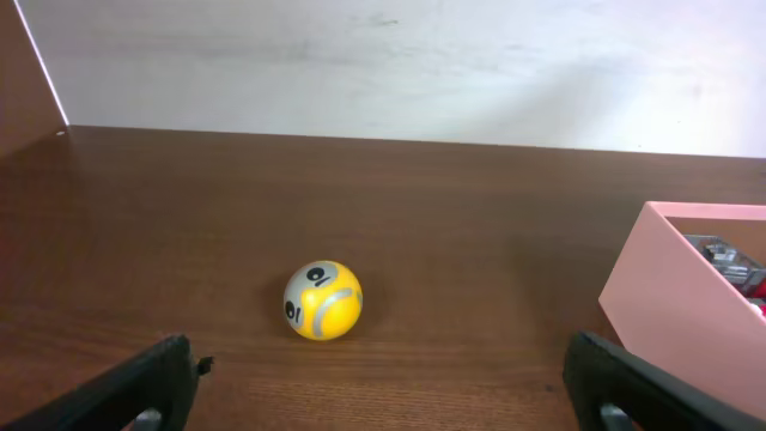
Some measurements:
Looking through the wrist camera, on which side of the gripper would you not find the yellow ball: right or left? right
Nudging the yellow ball sideways with fingers on its right side in the camera's view: toward the gripper or away from the gripper? away from the gripper
